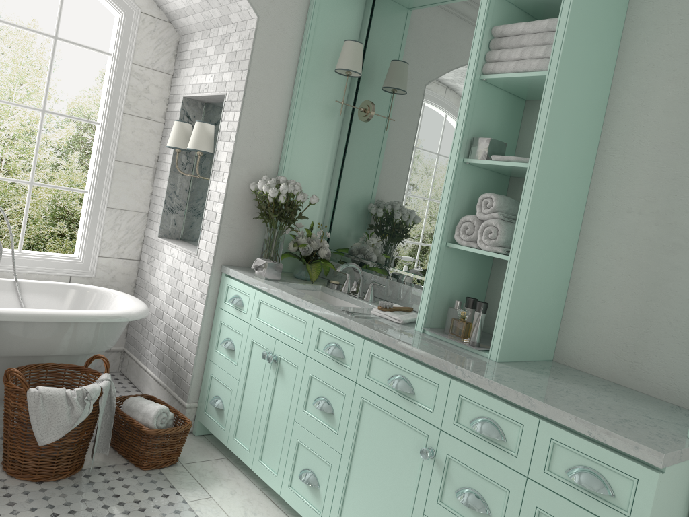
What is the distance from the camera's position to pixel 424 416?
246 cm

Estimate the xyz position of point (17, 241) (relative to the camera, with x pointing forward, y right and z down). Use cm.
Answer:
(884, -484, 12)

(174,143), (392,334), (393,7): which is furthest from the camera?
(174,143)

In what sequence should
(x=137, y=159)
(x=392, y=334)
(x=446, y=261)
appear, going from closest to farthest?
1. (x=392, y=334)
2. (x=446, y=261)
3. (x=137, y=159)

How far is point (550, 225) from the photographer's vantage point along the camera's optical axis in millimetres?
2636

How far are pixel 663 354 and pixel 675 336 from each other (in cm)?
9

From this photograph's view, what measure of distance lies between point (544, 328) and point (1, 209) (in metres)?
3.50

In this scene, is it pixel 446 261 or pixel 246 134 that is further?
pixel 246 134

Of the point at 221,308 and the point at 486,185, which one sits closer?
the point at 486,185

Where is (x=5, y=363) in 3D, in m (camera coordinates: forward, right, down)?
(3.40, -1.93, 0.74)

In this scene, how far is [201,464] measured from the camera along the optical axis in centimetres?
355

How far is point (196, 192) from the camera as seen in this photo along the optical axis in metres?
4.57

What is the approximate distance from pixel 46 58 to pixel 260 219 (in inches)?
260

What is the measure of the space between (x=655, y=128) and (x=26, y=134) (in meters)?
8.59

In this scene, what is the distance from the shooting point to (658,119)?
8.49ft

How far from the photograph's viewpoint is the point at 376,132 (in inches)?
157

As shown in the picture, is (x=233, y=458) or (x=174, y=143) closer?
(x=233, y=458)

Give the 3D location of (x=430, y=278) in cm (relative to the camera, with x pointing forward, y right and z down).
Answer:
(289, 42, 22)

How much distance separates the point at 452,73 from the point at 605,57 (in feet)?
3.28

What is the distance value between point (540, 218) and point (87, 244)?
134 inches

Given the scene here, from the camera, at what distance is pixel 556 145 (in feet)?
8.43

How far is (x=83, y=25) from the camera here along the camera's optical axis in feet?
29.3

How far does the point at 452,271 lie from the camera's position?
9.73ft
